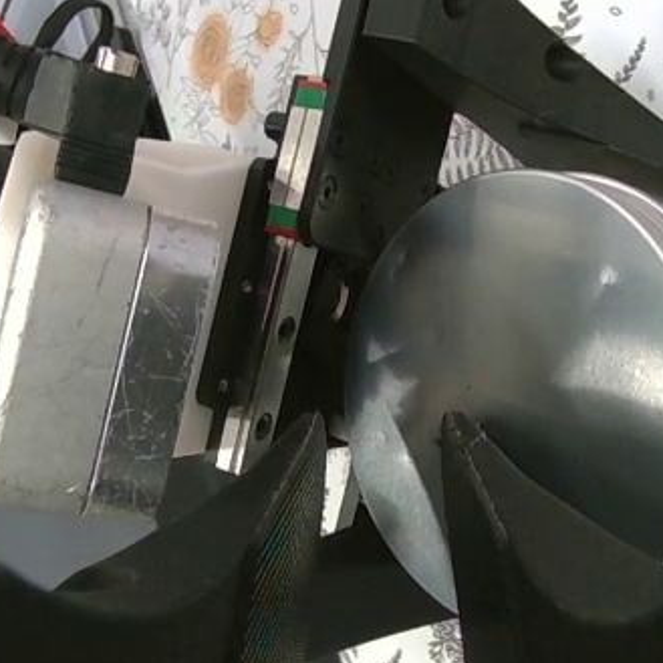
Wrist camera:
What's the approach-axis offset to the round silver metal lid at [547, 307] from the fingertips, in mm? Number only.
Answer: 9
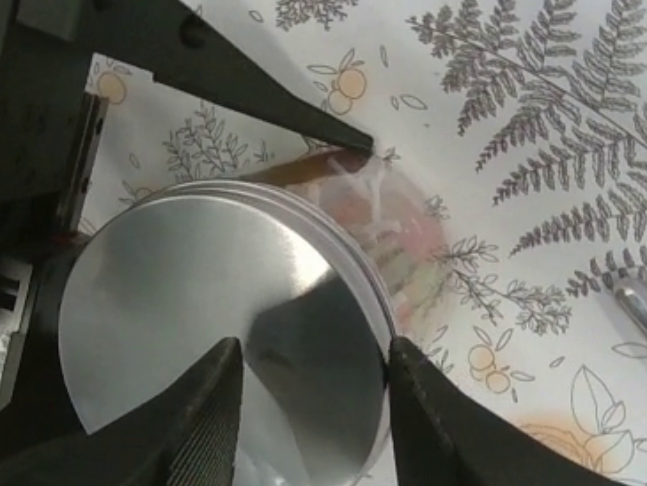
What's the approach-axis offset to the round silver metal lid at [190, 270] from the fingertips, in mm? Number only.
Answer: 16
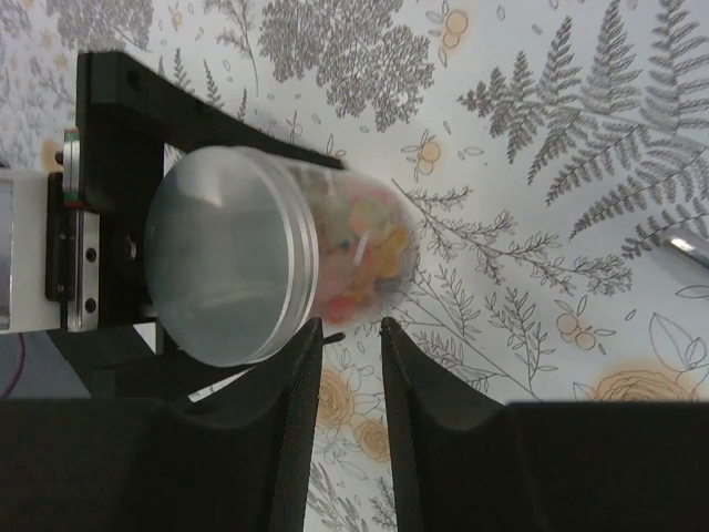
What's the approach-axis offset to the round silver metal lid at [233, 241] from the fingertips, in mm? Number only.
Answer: 29
